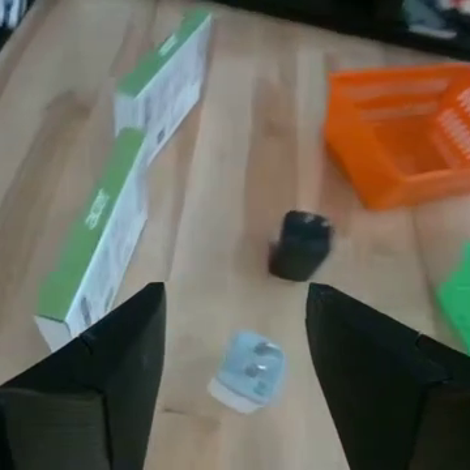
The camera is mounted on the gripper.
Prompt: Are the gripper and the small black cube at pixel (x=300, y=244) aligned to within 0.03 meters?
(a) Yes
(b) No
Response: b

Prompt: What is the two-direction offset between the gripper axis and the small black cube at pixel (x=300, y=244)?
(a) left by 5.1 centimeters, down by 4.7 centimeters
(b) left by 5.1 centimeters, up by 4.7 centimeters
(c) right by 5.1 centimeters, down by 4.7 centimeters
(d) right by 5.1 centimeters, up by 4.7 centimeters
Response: c

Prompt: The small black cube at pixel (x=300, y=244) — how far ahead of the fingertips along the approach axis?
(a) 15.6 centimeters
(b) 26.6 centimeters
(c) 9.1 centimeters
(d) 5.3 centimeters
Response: a

